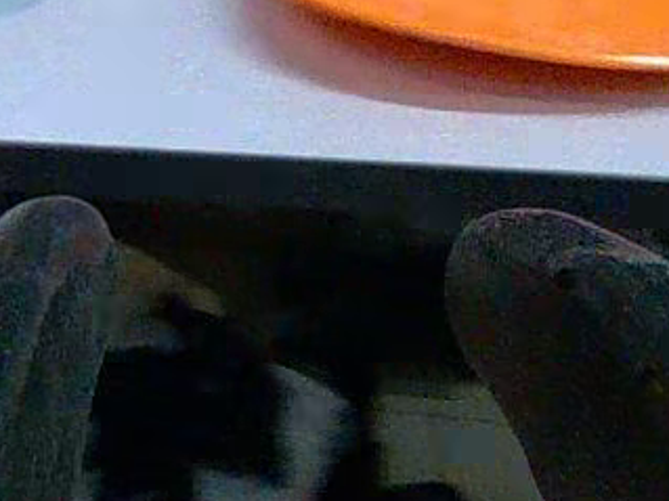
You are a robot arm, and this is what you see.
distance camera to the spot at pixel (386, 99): 10 inches
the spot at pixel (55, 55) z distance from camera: 10 inches
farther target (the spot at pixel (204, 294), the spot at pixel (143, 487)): The spot at pixel (204, 294)
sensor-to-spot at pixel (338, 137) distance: 9 inches
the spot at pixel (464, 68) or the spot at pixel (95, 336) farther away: The spot at pixel (464, 68)
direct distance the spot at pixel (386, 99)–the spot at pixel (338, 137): 1 inch
